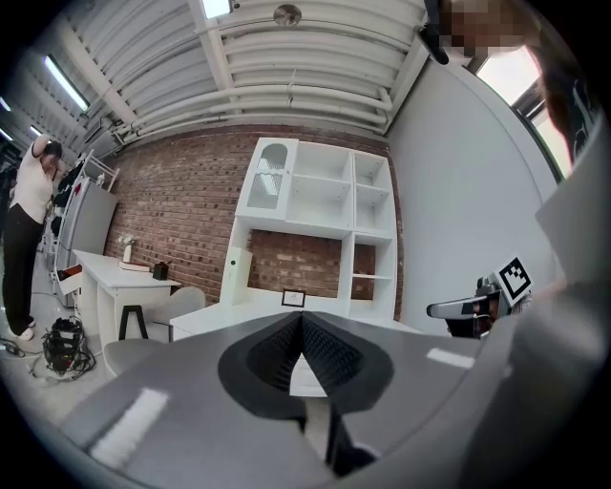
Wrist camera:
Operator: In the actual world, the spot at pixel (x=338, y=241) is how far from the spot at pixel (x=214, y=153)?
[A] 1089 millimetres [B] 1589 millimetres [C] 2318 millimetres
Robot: B
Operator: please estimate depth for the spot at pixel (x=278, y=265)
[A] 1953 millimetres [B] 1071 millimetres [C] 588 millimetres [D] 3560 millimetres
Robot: B
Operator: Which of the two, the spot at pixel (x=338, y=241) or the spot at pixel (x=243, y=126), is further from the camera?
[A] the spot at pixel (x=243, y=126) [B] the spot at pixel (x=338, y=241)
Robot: A
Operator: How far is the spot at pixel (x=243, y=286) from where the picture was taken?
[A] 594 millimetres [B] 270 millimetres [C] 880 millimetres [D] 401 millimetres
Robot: C
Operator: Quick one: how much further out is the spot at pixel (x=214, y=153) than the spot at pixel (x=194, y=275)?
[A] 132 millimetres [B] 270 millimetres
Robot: B
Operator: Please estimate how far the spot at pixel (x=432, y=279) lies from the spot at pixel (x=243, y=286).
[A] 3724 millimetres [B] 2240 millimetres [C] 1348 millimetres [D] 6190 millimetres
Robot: C
